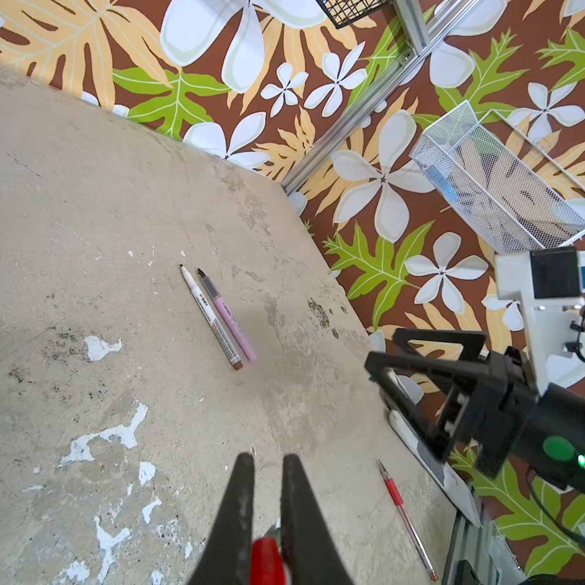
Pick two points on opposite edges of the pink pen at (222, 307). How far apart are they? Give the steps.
True size ≈ 12.3 cm
Edge pixels: (198, 269), (255, 360)
Apparent size = sqrt((255 - 198)^2 + (360 - 269)^2) = 107 px
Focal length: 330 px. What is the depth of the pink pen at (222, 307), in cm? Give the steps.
Depth = focal length * true size / apparent size = 330 * 12.3 / 107 = 37.9 cm
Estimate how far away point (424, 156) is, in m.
0.572
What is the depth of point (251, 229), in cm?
56.6
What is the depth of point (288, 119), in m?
0.693
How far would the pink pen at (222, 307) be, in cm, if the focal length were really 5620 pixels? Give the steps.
Depth = focal length * true size / apparent size = 5620 * 12.3 / 107 = 646.0 cm
